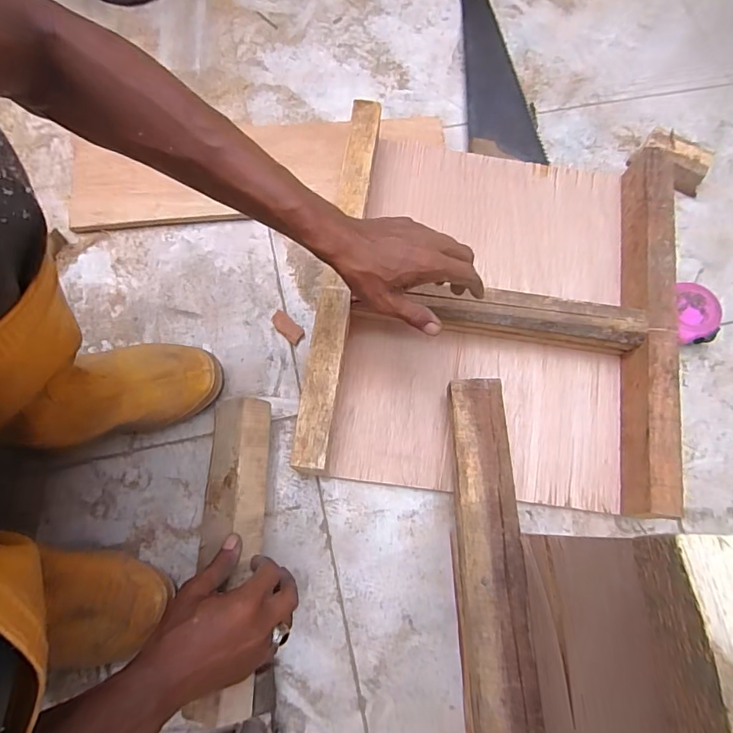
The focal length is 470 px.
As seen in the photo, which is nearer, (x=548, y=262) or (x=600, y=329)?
(x=600, y=329)

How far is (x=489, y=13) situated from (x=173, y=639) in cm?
101.2

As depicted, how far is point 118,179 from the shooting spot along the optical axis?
2.143 feet

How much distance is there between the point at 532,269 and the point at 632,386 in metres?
0.188

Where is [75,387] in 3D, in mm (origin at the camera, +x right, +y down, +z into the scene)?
(-300, 22, 483)

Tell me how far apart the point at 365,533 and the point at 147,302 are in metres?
0.402

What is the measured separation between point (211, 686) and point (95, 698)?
0.084 meters

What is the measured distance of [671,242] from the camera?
55.8 cm

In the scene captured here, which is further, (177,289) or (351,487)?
(177,289)

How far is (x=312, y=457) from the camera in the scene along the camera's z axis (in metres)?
0.478

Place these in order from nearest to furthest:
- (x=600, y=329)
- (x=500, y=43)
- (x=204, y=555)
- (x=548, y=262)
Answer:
(x=204, y=555)
(x=600, y=329)
(x=548, y=262)
(x=500, y=43)

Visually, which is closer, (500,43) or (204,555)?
(204,555)

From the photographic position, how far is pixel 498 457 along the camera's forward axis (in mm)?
478

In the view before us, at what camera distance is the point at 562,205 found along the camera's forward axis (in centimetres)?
61.5

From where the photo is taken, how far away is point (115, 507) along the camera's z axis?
0.524 metres

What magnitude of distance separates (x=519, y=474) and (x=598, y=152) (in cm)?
52.4

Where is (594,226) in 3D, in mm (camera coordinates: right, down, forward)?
(300, -184, 616)

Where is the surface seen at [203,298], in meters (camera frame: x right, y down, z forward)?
(-0.215, -0.090, 0.616)

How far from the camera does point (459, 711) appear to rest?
48.2 centimetres

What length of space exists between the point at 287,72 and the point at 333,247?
1.784 feet

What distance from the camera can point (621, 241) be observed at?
1.961 ft

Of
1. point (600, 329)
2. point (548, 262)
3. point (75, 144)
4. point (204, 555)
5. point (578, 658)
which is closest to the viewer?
point (578, 658)

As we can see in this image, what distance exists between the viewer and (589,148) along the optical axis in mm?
723
